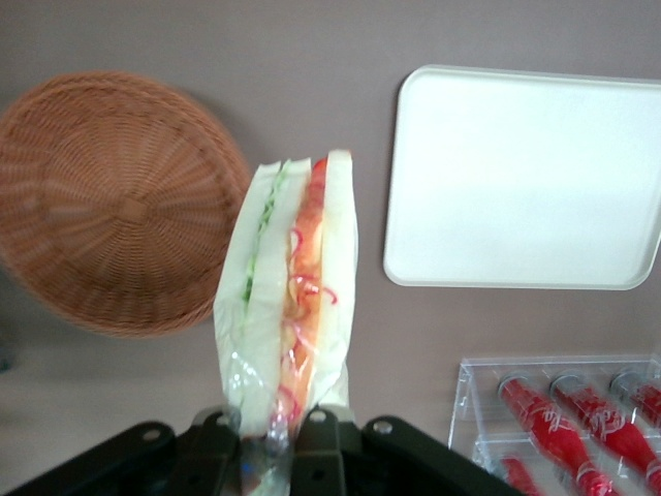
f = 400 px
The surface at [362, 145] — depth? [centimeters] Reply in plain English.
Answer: Depth: 48.3 centimeters.
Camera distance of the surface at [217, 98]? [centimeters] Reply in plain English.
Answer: It's roughly 45.6 centimeters from the lens.
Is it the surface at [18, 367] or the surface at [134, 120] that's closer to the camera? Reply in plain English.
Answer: The surface at [134, 120] sits closer.
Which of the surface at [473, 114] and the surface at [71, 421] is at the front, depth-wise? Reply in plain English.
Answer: The surface at [473, 114] is closer.
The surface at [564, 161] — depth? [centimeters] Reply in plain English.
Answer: It's 50.4 centimeters away.
